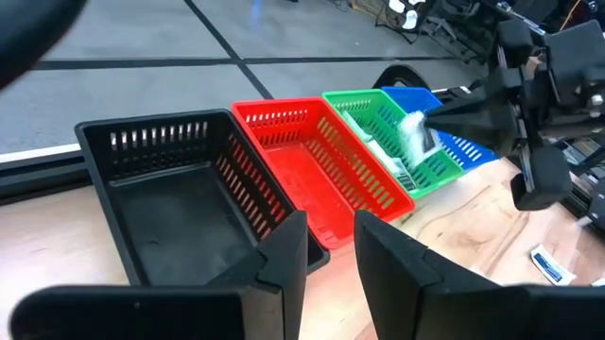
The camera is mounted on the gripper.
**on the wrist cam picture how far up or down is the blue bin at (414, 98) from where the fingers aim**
0.3 centimeters up.

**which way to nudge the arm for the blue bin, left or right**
Right.

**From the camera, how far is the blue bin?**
46.7 centimeters.

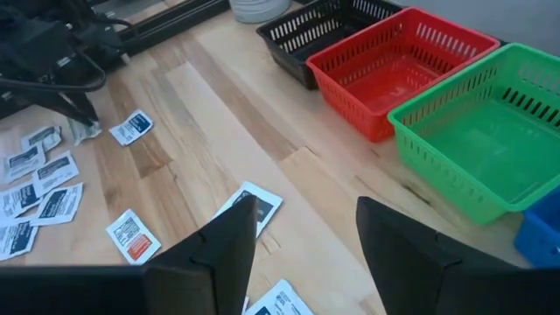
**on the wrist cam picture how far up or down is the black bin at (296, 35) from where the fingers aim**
7.7 centimeters up.

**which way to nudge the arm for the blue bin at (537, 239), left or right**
Right.

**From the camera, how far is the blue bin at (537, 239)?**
17.8 centimeters.

